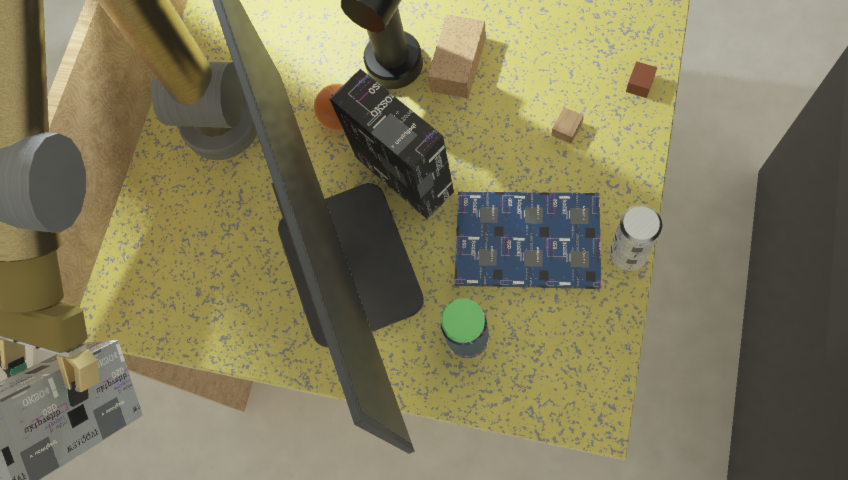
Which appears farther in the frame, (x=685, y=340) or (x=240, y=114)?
(x=685, y=340)

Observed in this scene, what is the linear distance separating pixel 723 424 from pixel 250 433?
3.692 ft

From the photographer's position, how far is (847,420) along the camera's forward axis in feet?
3.879

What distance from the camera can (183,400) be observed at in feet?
6.619

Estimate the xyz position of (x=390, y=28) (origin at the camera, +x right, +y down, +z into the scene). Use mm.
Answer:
(-48, -304, 1156)

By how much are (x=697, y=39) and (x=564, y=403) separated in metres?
1.439

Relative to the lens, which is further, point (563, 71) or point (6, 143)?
point (563, 71)

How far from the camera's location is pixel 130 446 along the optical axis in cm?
199.5

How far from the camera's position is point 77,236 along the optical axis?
1.183 m

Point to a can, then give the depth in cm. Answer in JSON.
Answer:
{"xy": [635, 237], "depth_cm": 102.1}

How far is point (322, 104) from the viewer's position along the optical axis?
121.4 centimetres

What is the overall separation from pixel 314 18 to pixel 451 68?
27.4cm

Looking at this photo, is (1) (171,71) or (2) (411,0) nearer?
(1) (171,71)

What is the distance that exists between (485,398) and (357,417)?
458 mm

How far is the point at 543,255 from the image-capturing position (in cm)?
115.3

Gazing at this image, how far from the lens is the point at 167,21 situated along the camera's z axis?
39.63 inches

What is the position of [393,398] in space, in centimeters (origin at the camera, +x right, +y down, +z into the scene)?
(-3.8, 19.9, 101.0)

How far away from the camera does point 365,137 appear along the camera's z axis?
1.084 m
